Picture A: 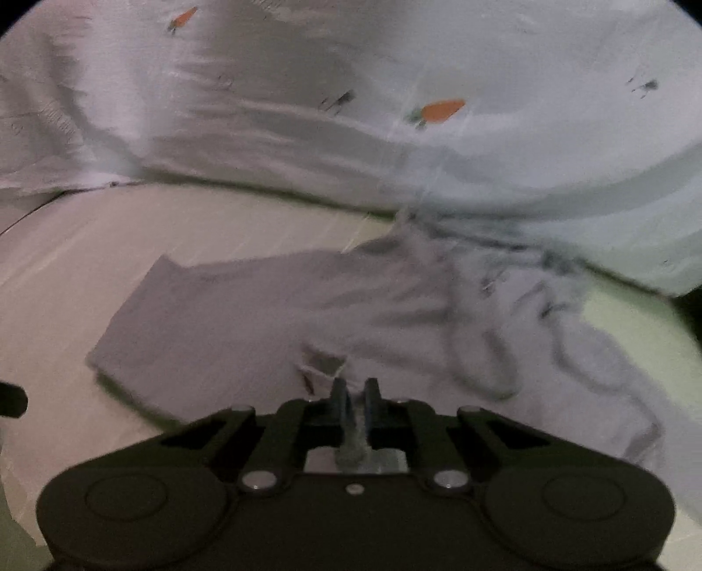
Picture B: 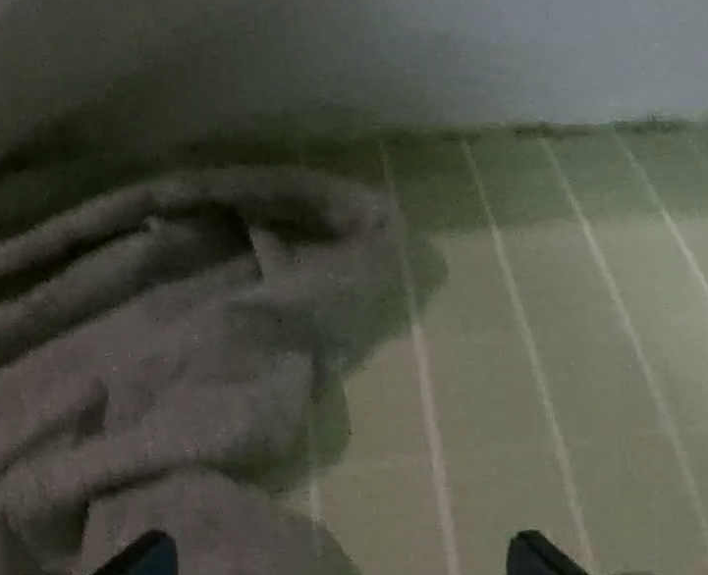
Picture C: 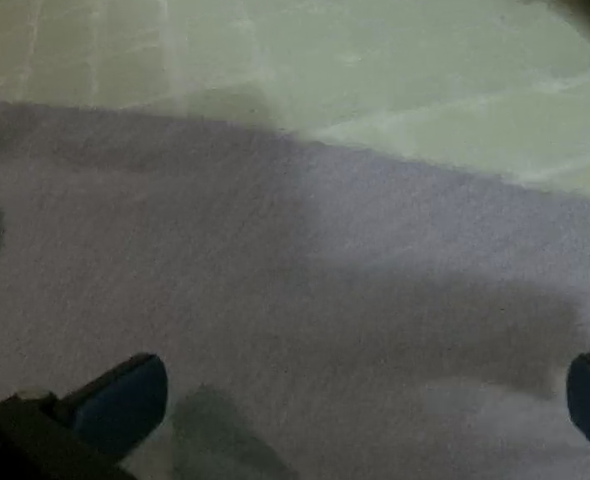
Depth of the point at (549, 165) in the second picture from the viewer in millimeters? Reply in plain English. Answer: Judging by eye, the point at (549, 165) in the second picture is 332 mm from the camera.
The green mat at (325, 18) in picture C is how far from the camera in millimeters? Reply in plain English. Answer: The green mat at (325, 18) in picture C lies at roughly 291 mm from the camera.
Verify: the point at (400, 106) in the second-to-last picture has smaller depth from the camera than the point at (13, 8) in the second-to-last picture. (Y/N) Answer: N
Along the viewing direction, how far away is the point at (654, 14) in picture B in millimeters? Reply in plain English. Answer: The z-distance from the camera to the point at (654, 14) in picture B is 227 mm.
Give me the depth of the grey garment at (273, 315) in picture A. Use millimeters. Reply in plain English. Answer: The z-distance from the camera to the grey garment at (273, 315) in picture A is 263 mm.
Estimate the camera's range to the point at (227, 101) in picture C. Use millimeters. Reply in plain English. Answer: The estimated depth of the point at (227, 101) in picture C from the camera is 252 mm.
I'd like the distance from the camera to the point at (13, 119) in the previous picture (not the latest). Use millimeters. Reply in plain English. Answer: From the lens, the point at (13, 119) in the previous picture (not the latest) is about 254 mm away.
